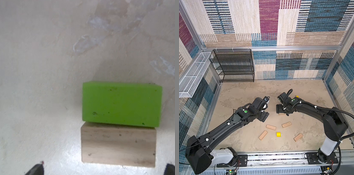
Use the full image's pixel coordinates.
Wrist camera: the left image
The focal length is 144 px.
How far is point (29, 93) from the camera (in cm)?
15.2
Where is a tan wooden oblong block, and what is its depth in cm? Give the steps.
Position in the image: (117, 147)
Endpoints: (81, 142), (155, 148)
Size in the image = sqrt((155 - 81)**2 + (148 - 142)**2) = 74 px
True size ~ 5.9 cm
Depth = focal length * true size / size in the image = 144 * 5.9 / 74 = 11.5 cm
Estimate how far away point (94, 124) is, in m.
0.120
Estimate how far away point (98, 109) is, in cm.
11.3
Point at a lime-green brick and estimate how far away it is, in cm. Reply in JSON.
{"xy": [121, 104], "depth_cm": 11.0}
